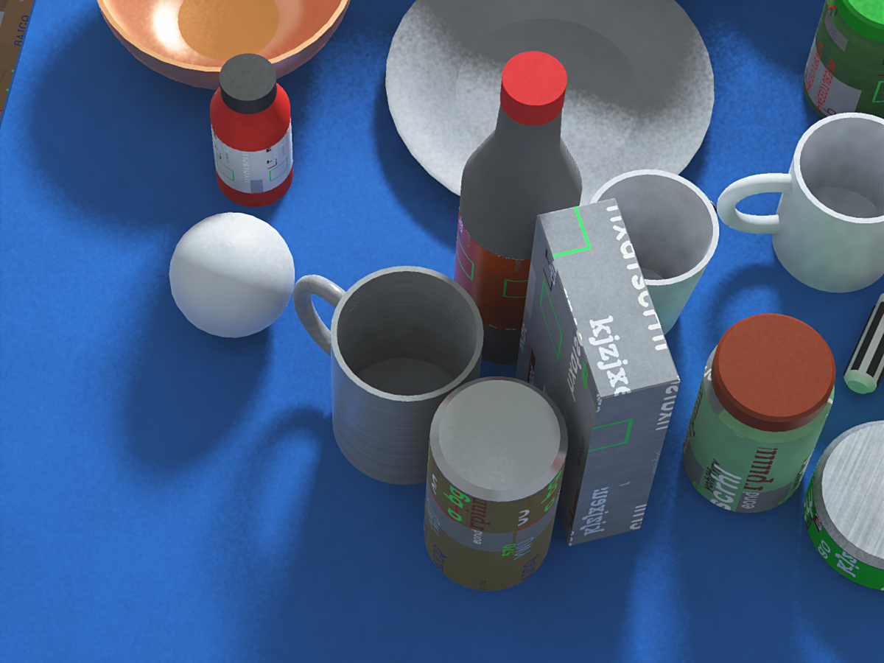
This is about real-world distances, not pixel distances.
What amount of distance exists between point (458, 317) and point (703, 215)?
14.2 centimetres

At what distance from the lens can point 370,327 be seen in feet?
3.999

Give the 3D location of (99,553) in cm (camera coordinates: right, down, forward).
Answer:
(-17.7, 11.5, 120.7)

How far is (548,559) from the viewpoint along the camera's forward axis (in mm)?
1214

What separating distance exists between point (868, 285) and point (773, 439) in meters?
0.184

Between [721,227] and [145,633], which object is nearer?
[145,633]

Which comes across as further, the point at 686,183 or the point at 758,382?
the point at 686,183

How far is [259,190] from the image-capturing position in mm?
1292

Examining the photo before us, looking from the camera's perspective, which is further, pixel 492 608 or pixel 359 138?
pixel 359 138

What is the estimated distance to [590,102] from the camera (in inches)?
52.84

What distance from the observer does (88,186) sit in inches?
51.57

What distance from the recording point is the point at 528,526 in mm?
1136

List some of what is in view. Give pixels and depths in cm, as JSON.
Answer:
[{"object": "jar", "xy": [759, 412], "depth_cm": 113.2}, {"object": "bottle", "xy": [513, 197], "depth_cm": 112.9}]

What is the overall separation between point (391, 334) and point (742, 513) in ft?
0.679

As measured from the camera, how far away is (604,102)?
1.342 meters

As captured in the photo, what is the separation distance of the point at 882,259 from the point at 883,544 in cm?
17.2

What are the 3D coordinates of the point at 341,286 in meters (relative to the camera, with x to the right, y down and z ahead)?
(-0.055, -0.024, 1.285)

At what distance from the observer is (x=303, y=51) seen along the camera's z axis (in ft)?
4.233
